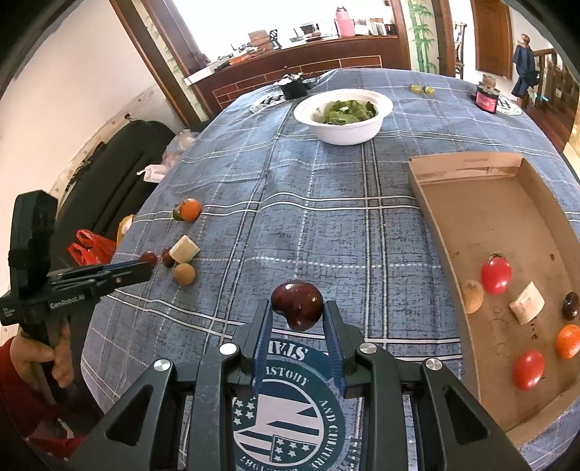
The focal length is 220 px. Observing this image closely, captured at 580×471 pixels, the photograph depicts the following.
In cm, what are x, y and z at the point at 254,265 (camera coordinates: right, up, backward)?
(-4.3, -1.7, -23.6)

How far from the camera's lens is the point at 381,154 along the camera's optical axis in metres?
0.277

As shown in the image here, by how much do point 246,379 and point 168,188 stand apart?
0.426m

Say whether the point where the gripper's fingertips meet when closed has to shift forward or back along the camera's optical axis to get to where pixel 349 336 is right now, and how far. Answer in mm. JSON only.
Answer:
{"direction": "back", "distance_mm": 40}

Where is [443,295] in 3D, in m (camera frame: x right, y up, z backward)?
(0.132, -0.041, -0.165)

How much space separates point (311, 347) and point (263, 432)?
0.301ft

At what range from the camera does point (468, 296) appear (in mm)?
136

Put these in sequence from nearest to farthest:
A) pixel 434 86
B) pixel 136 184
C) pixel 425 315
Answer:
1. pixel 425 315
2. pixel 434 86
3. pixel 136 184

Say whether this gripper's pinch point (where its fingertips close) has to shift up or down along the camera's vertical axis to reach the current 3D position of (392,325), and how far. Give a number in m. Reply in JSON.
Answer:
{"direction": "down", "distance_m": 0.027}

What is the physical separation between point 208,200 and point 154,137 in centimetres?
120.8

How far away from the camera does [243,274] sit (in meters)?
0.235

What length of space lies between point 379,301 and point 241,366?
0.142 m

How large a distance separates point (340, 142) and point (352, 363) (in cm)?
30.2

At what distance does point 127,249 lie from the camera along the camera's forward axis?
33.2 cm

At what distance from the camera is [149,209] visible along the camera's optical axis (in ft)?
1.228

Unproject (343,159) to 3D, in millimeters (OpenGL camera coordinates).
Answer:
(67, 125, -291)

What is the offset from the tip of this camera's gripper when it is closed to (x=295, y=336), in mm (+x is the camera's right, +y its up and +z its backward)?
(-1, -40, -57)

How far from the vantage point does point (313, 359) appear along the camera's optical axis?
0.171 meters

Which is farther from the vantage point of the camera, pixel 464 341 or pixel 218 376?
pixel 464 341

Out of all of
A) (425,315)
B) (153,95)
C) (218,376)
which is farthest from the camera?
(153,95)

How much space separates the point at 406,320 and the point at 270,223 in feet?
0.587

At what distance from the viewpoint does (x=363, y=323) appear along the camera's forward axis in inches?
6.86

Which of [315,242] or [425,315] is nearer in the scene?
[425,315]

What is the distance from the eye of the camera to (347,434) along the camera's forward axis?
0.421 feet

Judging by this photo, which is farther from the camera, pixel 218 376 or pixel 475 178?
pixel 475 178

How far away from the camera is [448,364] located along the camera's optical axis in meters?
0.133

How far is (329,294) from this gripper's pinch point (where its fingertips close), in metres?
0.074
